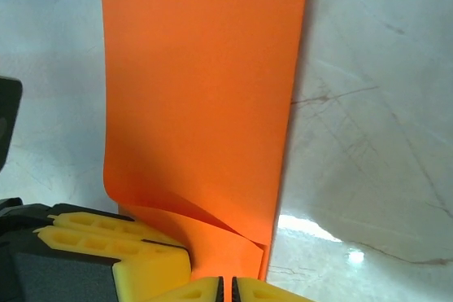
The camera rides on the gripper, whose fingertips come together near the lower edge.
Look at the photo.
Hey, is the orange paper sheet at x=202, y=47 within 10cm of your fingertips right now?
Yes.
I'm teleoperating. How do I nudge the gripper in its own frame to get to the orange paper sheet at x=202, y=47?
0.9cm left, 6.2cm up, 5.2cm forward.
